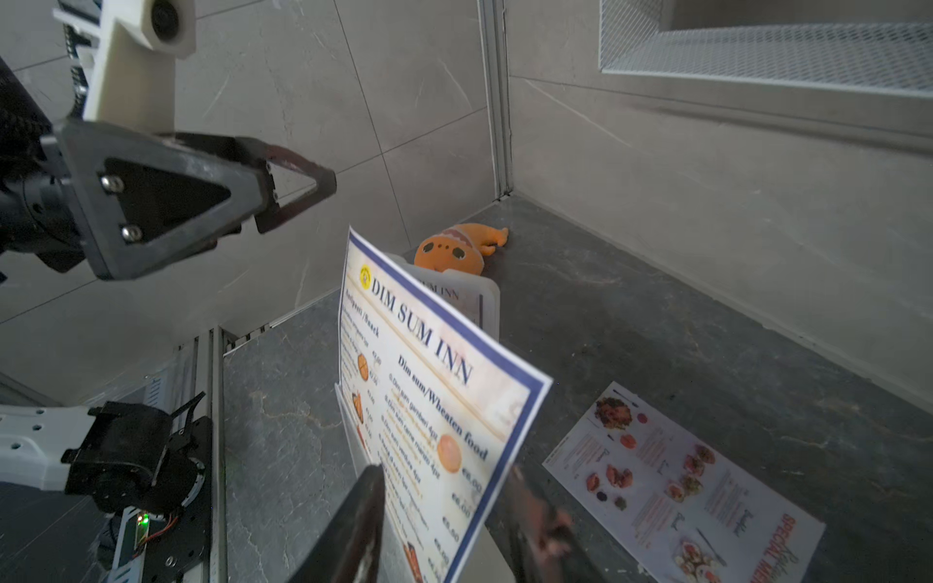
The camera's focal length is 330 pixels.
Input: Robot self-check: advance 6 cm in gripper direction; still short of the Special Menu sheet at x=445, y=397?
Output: No
